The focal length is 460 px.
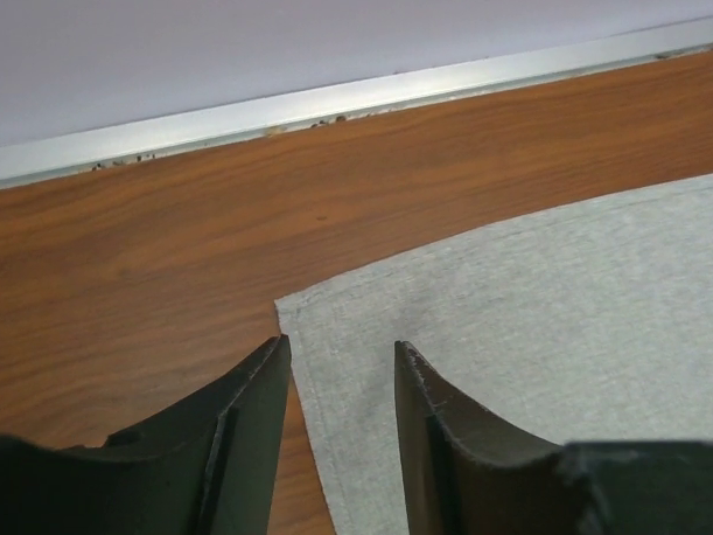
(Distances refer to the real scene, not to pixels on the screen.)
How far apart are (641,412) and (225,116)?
1.019ft

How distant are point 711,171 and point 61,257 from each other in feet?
1.379

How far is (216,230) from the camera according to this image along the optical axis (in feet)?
0.868

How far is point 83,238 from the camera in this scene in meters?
0.255

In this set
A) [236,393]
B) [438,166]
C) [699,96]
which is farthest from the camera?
[699,96]

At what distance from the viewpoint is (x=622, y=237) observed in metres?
0.293

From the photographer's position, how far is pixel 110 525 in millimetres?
47

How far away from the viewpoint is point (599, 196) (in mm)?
297

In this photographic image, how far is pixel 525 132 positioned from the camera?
0.300 metres

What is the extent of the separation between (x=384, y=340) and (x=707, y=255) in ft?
0.747

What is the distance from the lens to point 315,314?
0.260 metres

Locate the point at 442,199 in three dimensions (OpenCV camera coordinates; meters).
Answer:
(0.054, -0.043, 0.284)

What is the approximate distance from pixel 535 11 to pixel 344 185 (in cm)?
16.2

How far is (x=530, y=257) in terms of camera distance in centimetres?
28.2

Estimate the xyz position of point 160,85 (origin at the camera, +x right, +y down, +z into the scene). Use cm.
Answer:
(-10.9, -10.0, 25.4)

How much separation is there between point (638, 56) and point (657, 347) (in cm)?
21.0

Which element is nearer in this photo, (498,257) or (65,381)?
(65,381)

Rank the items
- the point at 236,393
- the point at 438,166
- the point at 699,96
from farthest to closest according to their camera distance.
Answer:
the point at 699,96
the point at 438,166
the point at 236,393

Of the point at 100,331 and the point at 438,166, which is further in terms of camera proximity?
the point at 438,166

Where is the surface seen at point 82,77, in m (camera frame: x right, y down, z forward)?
(-0.141, -0.097, 0.235)

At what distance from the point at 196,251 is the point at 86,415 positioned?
10.2cm

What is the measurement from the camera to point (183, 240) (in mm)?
261

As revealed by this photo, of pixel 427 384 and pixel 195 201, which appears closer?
pixel 427 384
